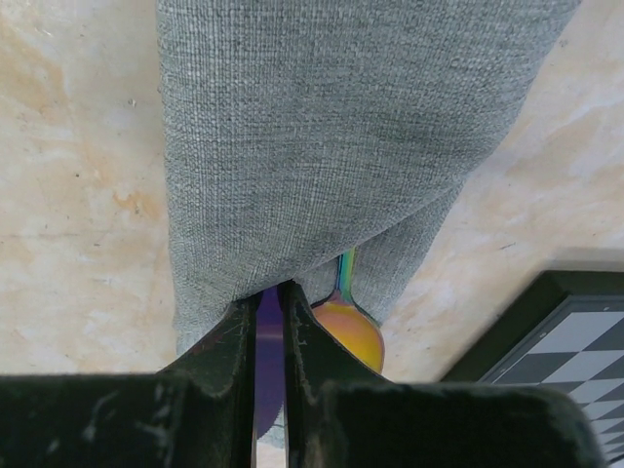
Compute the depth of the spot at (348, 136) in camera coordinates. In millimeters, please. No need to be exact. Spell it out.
One hundred two millimetres.
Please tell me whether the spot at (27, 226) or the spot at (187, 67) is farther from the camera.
The spot at (27, 226).
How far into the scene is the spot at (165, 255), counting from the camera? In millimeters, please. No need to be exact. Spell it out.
One hundred fifty millimetres.
